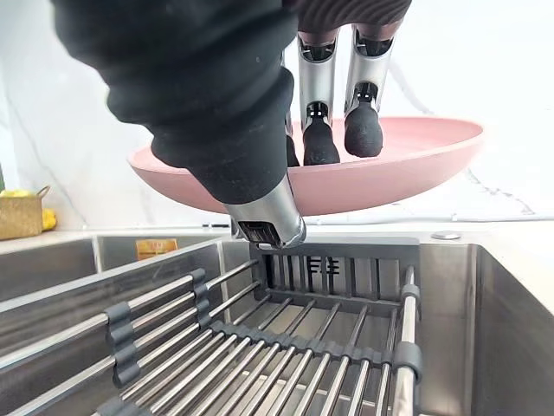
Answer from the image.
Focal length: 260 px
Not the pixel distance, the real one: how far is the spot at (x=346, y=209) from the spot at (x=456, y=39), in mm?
Looks like 453 millimetres.
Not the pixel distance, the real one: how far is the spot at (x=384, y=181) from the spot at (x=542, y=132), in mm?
Looks like 449 millimetres.
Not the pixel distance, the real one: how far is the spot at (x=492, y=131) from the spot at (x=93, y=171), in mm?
Looks like 866 millimetres.
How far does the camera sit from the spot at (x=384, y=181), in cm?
The camera is 9.2 centimetres from the spot at (x=384, y=181).
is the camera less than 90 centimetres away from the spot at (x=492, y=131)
Yep.
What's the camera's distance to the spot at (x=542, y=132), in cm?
Maybe 35.9 centimetres.
